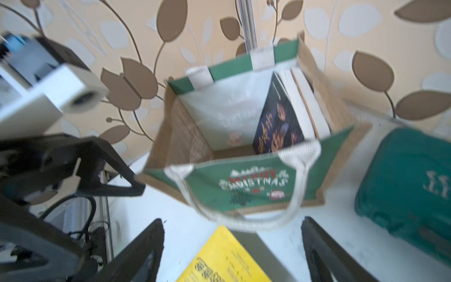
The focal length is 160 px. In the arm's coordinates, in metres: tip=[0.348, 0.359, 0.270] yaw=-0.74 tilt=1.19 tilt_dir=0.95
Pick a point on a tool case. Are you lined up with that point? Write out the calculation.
Tool case: at (403, 196)
Where the gripper would land, going straight down: (270, 265)
Offset right in the image ≈ 0.228 m
Offset up in the image ≈ 0.077 m
Image right, in the arm's axes = (cos(yaw), sin(yaw)) = (cos(-0.74), sin(-0.74)) = (0.738, -0.674)
Image up, in the arm's axes = (-sin(yaw), cos(yaw)) = (0.674, 0.738)
Move = offset right × image right + offset up × image up = 0.228 × (0.738, -0.674) + 0.077 × (0.674, 0.738) = (0.220, -0.097) m
New position = tip + move = (0.348, 0.359) + (0.220, -0.097) = (0.568, 0.262) m
Distance to move = √(0.220² + (-0.097)²) = 0.240 m
Lined up (within 0.02 m)? 0.240 ≥ 0.02, so no
